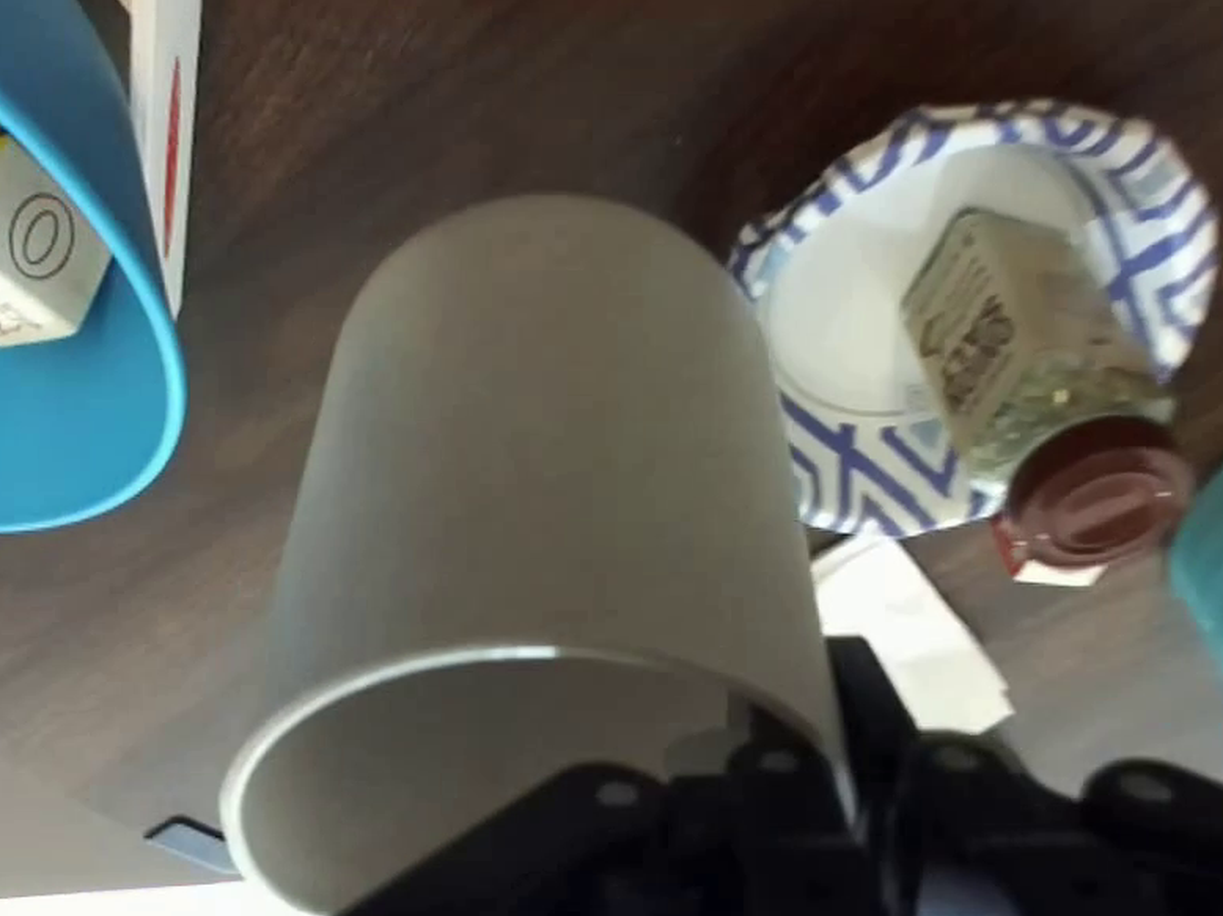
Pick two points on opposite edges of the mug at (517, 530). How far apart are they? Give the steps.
True size ≈ 7.6 cm
Opposite edges: (275, 595), (787, 458)
Apparent size = √((787 - 275)² + (595 - 458)²) = 530 px
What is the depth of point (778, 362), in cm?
37.5
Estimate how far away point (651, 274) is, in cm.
18.0
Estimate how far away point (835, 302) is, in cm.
36.3
